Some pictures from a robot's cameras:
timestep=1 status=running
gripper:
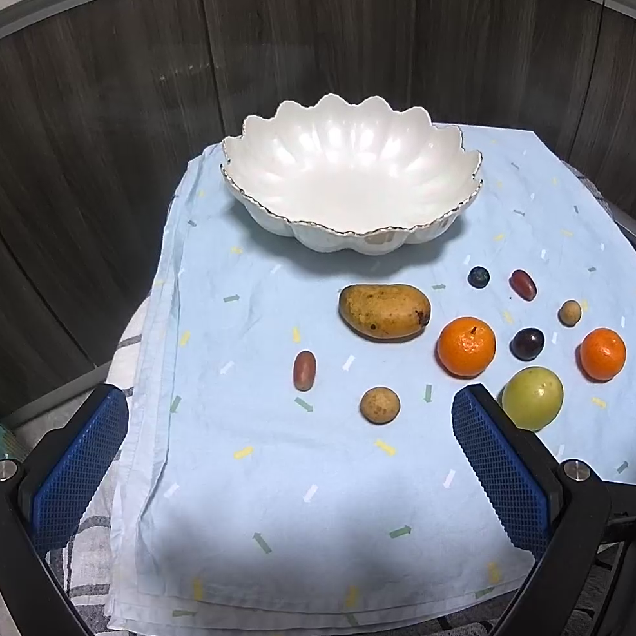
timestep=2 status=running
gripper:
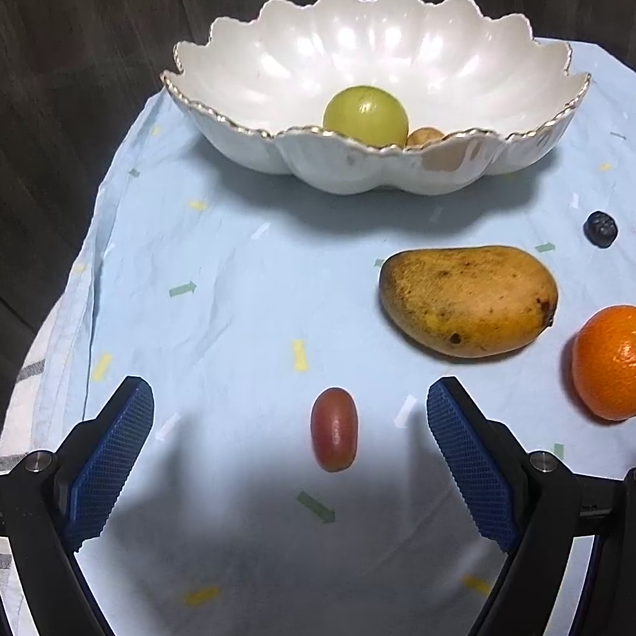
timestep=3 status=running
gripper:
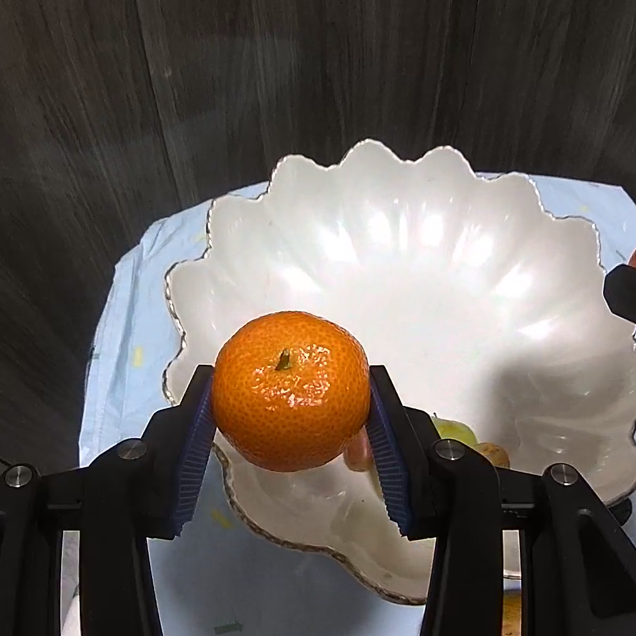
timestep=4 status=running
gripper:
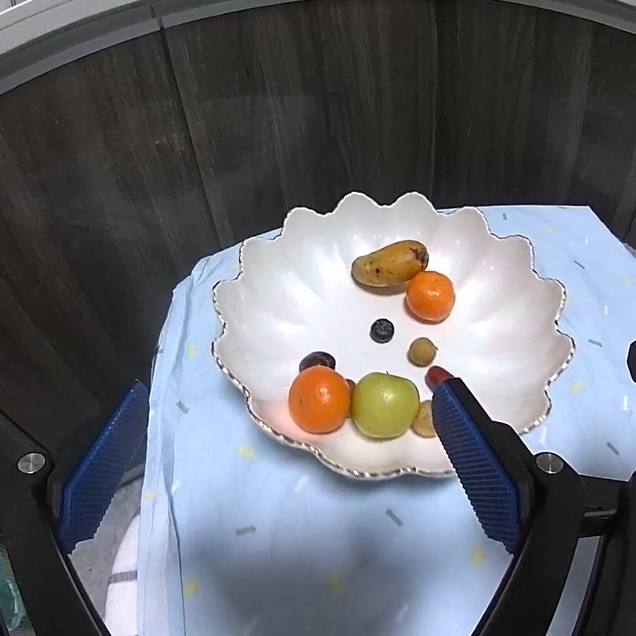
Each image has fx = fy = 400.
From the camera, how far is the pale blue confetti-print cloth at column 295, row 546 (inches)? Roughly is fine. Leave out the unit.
9
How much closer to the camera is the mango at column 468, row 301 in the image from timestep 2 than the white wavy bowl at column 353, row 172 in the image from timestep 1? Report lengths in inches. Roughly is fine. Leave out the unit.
14
